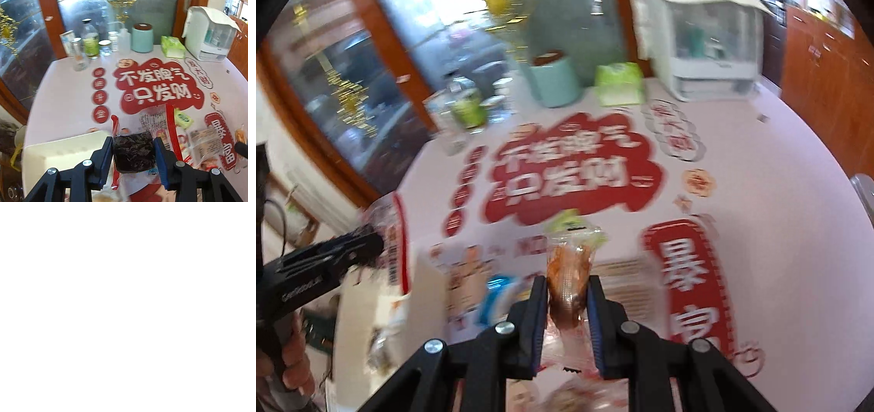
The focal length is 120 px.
### Can you tell if the green tissue pack @ (172, 46) is closer to the camera than the red-edged packet @ (160, 122)? (Y/N)
N.

### The white box @ (63, 154) nearer to the lens than the mint canister @ (142, 37)? (Y/N)
Y.

### Camera-to-worktop @ (63, 86) range? Use centimeters.
44.6

### Can you tell if the dark seaweed packet @ (134, 151) is more than 20 cm away from the camera? (Y/N)
N.

### Which of these is closer to the viewer: the small green sachet @ (183, 120) or the spot at (31, 102)?
small green sachet @ (183, 120)

### the depth at the spot at (213, 161)? Use centimeters.
22.2

